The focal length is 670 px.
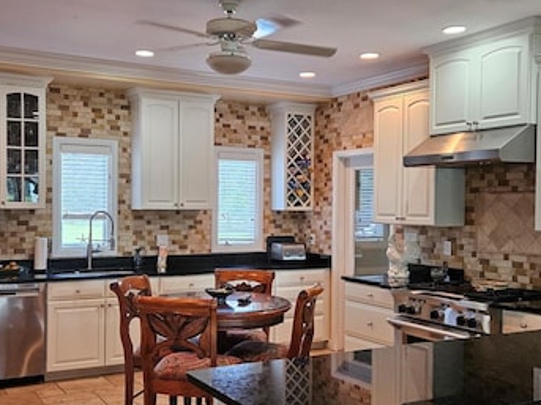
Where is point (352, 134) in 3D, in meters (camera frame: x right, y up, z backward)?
(0.79, 0.65, -6.46)

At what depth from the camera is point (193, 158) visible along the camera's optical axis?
6.22 m

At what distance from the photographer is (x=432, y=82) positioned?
491 centimetres

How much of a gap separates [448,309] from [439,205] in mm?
1020

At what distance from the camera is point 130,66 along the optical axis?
18.5 ft

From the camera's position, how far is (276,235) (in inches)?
279

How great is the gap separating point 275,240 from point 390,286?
7.06ft

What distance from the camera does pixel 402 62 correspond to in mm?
5523

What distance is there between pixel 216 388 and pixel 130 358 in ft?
6.88

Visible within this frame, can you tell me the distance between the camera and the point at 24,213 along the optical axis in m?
5.78

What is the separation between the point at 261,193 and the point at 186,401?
3.51m

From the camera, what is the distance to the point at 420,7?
13.0 ft

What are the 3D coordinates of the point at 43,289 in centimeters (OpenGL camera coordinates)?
(-181, -69, -531)

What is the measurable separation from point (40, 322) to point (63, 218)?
106 cm

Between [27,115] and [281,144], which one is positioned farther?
[281,144]

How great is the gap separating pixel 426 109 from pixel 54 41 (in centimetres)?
280

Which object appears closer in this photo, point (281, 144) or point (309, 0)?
point (309, 0)

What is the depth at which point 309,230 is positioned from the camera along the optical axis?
7092 millimetres

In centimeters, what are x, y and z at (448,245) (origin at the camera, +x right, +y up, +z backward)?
(143, -34, -542)

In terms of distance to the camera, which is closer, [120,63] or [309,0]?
[309,0]

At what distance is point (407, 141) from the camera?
208 inches

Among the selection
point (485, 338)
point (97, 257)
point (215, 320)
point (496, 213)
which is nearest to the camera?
point (485, 338)

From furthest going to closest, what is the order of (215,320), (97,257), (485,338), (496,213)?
(97,257) > (496,213) > (215,320) > (485,338)
